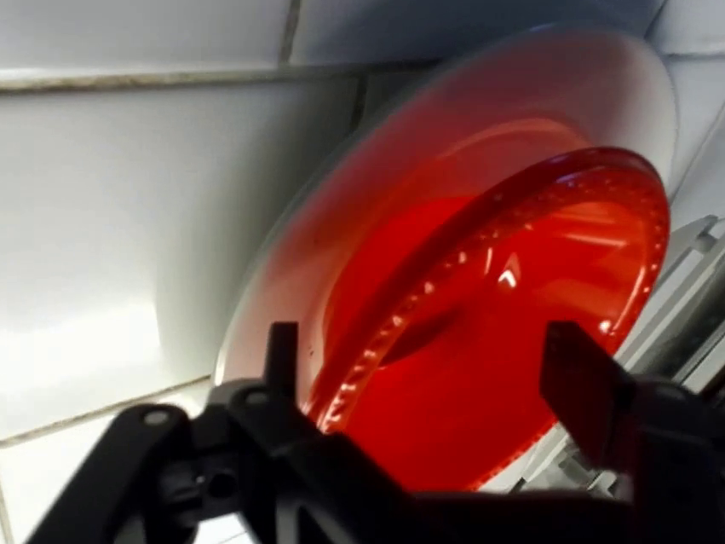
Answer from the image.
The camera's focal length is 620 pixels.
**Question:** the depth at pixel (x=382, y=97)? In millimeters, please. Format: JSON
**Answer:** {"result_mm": 182}

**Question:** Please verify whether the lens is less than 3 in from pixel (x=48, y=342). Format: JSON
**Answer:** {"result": false}

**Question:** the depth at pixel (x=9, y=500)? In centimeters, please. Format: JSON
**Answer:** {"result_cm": 18.6}

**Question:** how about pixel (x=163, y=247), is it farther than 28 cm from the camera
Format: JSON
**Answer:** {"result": false}

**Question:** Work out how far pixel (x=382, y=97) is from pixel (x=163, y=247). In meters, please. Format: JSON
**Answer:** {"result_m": 0.075}

